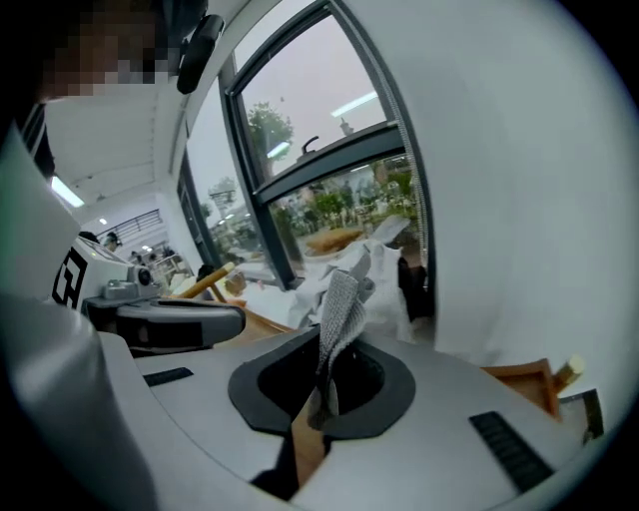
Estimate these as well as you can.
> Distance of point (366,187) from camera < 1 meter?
yes
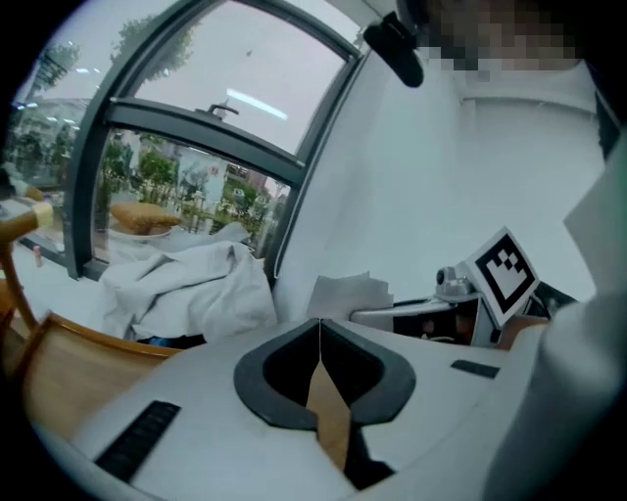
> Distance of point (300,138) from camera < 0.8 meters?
yes
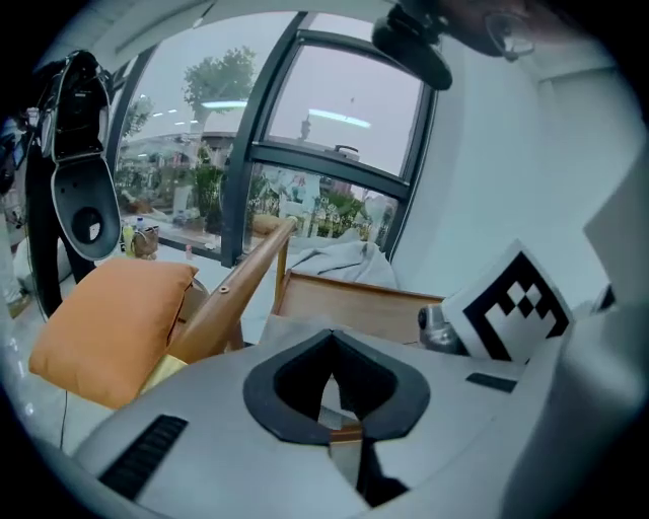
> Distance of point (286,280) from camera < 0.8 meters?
yes
